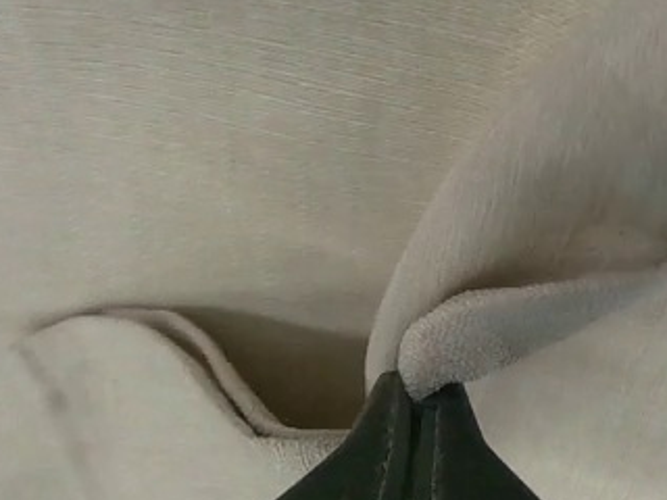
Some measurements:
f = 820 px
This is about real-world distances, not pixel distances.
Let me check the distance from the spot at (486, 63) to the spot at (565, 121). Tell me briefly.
Close to 0.7in.
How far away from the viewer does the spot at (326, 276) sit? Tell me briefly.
Depth: 6.9in.
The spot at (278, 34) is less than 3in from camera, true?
no
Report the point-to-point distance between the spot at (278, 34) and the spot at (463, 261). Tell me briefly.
Estimated: 2.0in.
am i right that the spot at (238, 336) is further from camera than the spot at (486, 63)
yes
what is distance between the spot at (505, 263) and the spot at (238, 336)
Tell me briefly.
Roughly 2.9in in a straight line.
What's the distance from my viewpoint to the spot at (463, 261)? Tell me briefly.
It's roughly 5.8in from the lens.
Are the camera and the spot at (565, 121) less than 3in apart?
no
